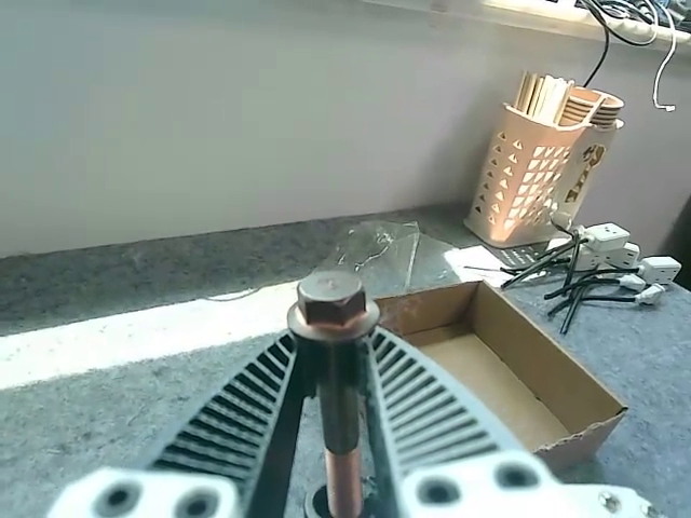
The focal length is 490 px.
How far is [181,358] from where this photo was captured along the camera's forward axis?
361 mm

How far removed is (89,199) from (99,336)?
0.458ft

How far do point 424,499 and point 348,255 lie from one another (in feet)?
1.477

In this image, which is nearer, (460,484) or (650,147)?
(460,484)

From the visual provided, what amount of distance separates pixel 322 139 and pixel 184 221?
170 millimetres

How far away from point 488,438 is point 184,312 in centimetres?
35.7

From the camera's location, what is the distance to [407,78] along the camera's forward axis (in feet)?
1.790

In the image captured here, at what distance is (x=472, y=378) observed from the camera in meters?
0.397

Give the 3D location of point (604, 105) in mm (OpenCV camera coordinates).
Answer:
(319, -189, 602)

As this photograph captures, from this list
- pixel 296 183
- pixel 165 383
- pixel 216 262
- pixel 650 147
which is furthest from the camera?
pixel 650 147

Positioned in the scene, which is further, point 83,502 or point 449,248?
point 449,248

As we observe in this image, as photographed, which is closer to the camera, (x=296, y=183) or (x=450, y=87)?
(x=296, y=183)

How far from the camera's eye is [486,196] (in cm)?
62.4

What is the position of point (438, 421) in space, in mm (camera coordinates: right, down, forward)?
(18, 31, 92)

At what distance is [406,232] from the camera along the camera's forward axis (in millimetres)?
522

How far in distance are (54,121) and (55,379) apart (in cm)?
20.6

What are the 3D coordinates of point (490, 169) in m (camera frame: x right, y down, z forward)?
(0.183, -0.112, 0.614)

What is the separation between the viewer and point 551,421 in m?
0.373

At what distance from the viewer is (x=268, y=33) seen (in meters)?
0.442

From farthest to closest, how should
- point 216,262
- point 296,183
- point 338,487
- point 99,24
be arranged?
point 296,183, point 216,262, point 99,24, point 338,487

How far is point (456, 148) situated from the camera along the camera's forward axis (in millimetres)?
644

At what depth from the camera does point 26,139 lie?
0.389 meters

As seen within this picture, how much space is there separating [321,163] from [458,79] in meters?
0.199
